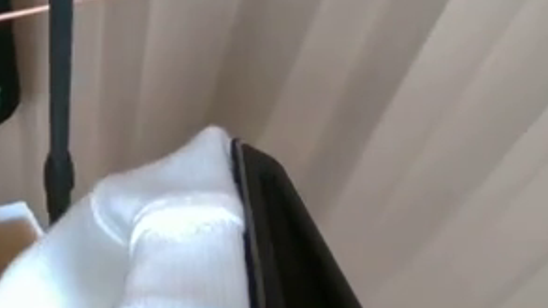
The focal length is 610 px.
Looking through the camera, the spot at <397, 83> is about 93 centimeters away.
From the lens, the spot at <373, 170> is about 107 centimeters away.
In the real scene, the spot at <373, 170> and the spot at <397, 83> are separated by 19 centimeters, point to point.
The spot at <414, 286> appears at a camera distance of 126 centimeters.
